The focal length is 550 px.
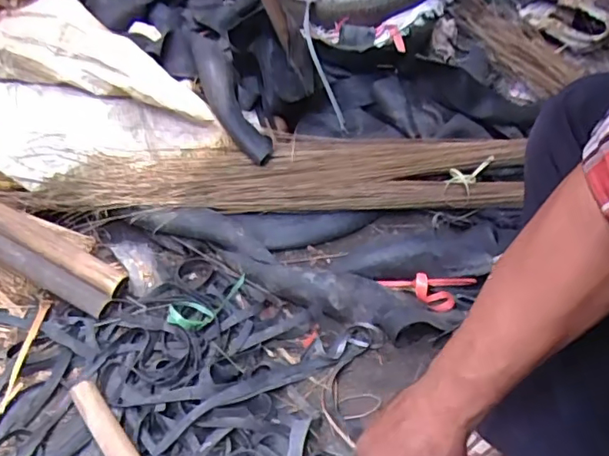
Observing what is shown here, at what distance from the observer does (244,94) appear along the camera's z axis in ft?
3.420

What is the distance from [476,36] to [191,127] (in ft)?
2.744

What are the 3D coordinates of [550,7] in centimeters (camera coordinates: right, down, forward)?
(66.7, -60.0, 149.7)

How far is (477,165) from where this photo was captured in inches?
39.66

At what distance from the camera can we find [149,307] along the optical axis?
2.645 ft

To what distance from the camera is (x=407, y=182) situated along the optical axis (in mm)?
978

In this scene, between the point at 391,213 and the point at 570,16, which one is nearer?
the point at 391,213

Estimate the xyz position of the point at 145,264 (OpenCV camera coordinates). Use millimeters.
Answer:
(-259, 59, 898)

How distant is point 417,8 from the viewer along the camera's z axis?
1308 millimetres

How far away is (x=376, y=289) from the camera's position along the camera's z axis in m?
0.832

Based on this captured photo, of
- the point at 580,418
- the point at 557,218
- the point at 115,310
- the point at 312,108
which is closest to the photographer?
the point at 557,218

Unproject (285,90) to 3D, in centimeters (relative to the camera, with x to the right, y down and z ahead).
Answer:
(-3.5, -25.6, 102.5)

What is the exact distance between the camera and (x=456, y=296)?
0.848 m

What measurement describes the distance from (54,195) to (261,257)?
357 mm

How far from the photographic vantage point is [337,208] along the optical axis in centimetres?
96.1

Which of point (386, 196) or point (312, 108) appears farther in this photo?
point (312, 108)

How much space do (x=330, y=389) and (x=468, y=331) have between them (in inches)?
13.08

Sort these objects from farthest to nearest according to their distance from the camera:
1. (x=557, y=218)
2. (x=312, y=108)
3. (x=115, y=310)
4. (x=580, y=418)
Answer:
1. (x=312, y=108)
2. (x=115, y=310)
3. (x=580, y=418)
4. (x=557, y=218)

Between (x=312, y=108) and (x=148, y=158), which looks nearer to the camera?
(x=148, y=158)

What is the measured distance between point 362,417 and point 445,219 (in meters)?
0.413

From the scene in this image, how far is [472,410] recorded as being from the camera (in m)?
0.415

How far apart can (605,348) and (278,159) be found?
63.9cm

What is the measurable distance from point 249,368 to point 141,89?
55.4 cm
